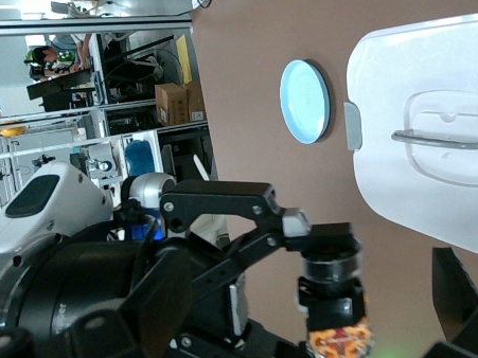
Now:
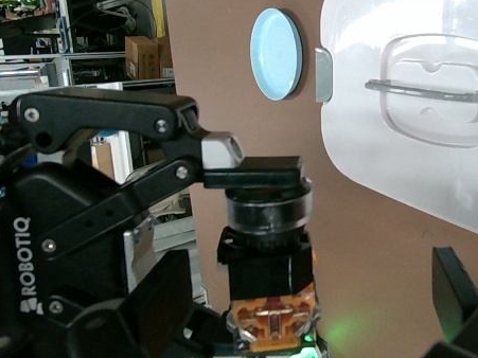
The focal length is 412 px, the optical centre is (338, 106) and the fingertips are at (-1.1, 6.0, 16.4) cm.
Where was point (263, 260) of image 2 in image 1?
[330, 301]
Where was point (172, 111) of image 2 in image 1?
[262, 199]
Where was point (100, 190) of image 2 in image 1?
[211, 255]
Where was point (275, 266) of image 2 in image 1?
[339, 305]
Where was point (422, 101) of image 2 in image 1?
[442, 148]
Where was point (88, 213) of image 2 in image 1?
[208, 274]
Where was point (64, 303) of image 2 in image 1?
[191, 339]
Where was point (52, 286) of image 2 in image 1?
[181, 327]
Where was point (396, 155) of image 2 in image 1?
[424, 195]
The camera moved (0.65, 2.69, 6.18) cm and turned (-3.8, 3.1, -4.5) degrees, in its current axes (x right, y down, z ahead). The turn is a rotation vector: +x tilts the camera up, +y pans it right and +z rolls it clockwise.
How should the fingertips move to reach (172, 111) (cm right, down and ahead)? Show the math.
In image 1: (262, 199)
Lens distortion: small
With the camera's turn undone = (262, 199) rotated by (3.8, -3.1, 4.5) degrees = (234, 165)
Parallax in x = 234 - 172 = 62 px
Pixels from centre = 234 - 338 = -104 px
Depth = (focal length × move right - pixels from centre × move ahead) / parallax = (412 × 0.65 - (-104) × 6.18) / 62 = (267.8 - (-642.72)) / 62 = 910.52 / 62 = 14.7 cm
Right of the camera = (x - centre x) × depth / focal length = (172 - 338) × 14.7 / 412 = -5.9 cm
Down from the camera = (y - centre y) × depth / focal length = (111 - 106) × 14.7 / 412 = 0.2 cm
Offset = (right, down, depth) - fingertips = (-5.9, 0.2, 14.7) - (-1.1, 6.0, 16.4) = (-4.8, -5.8, -1.7) cm
Is that point where the fingertips would close? no
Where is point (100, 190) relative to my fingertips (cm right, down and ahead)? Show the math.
In image 1: (211, 255)
Lens distortion: small
With the camera's turn undone = (211, 255) rotated by (3.8, -3.1, 4.5) degrees = (179, 216)
Parallax in x = 179 - 100 = 79 px
Pixels from centre = 179 - 338 = -159 px
Depth = (focal length × move right - pixels from centre × move ahead) / parallax = (412 × 0.65 - (-159) × 6.18) / 79 = (267.8 - (-982.62)) / 79 = 1250.42 / 79 = 15.8 cm
Right of the camera ≈ -9.3 cm
Down from the camera ≈ 3.2 cm
Offset = (right, down, depth) - fingertips = (-9.3, 3.2, 15.8) - (-1.1, 6.0, 16.4) = (-8.2, -2.8, -0.6) cm
Is that point where the fingertips would close? no
